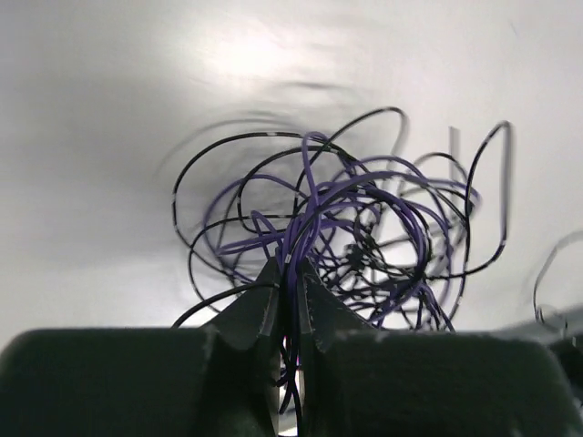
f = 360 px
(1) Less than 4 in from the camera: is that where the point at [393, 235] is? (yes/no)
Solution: no
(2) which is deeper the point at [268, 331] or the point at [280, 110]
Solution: The point at [280, 110] is farther.
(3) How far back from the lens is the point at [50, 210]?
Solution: I'd say 5.3 in.
